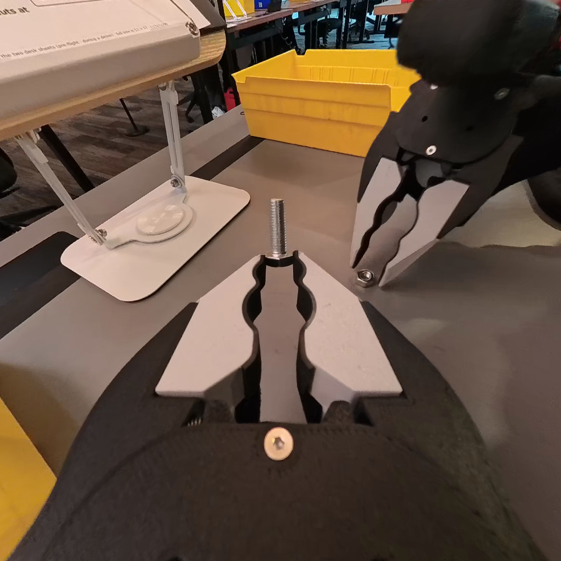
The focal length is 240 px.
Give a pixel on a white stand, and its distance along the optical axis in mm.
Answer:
(157,240), 298 mm

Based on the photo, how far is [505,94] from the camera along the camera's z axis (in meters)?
0.145

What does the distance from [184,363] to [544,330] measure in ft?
0.920

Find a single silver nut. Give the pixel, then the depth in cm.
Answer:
[365, 276], 24.2 cm

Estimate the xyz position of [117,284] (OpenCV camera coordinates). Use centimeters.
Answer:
(-18.2, 0.5, 26.3)

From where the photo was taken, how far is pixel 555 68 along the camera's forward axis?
58.69 inches

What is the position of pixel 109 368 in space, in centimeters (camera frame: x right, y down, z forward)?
(-15.1, 7.8, 20.8)

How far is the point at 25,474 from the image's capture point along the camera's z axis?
0.464 ft

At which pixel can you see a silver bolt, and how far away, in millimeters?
[277, 226], 131 millimeters

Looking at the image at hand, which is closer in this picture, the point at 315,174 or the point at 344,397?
the point at 344,397

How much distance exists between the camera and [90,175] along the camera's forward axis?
202.5 cm

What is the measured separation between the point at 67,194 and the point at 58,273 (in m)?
0.118

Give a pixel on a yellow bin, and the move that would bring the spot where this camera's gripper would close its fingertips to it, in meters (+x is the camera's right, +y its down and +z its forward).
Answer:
[312,103], offset (0.052, -0.268, 0.225)

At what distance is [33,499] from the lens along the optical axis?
131 mm

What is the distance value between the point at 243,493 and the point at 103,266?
321 millimetres

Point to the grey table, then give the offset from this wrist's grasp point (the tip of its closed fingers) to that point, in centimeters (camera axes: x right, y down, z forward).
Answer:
[303,170], offset (3.9, -17.0, 24.3)

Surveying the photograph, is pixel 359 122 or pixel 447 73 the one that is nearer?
pixel 447 73

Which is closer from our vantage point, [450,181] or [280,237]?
[280,237]

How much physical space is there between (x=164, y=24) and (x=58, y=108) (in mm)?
132

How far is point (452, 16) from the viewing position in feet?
0.306

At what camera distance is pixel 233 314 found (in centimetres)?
8.8

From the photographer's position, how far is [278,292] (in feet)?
0.800
